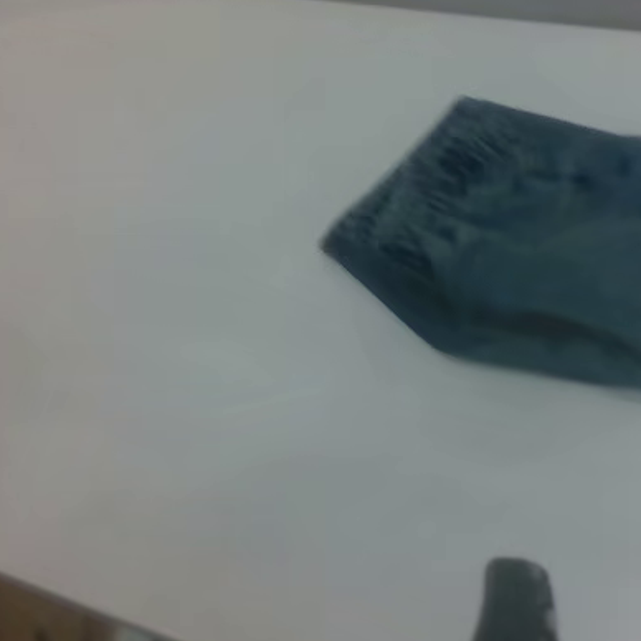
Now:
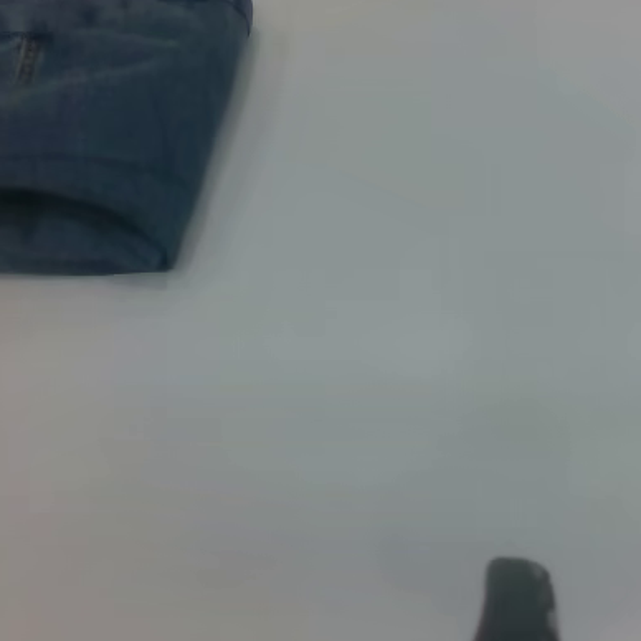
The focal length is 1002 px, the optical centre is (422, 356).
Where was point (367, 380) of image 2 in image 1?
out of view
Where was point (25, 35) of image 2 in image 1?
[571, 178]
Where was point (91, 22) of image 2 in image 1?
[625, 171]
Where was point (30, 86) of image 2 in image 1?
[573, 227]
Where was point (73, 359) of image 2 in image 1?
[573, 455]
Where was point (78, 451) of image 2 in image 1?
[569, 533]
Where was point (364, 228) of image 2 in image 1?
out of view
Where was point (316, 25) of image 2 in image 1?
out of view
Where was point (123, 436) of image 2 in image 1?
[605, 530]
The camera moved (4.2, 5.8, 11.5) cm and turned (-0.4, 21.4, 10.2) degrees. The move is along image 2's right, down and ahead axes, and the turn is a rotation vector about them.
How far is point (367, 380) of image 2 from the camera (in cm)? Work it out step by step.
Match in image 1: out of view, so can't triangulate
Depth ≈ 48.8 cm
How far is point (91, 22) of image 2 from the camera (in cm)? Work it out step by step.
Match in image 1: (625, 171)
Lens distortion: small
Without the rotation = (625, 171) rotated by (0.4, -21.4, -10.2) degrees = (211, 164)
Shift in y = 164 - 22 = 142 px
Pixels from centre = 164 - 356 = -192 px
Depth = (focal length * move down - pixels from centre * move ahead) / shift = (1002 * 5.8 - (-192) * 11.5) / 142 = (5811.6 - (-2208)) / 142 = 8019.6 / 142 = 56.5 cm
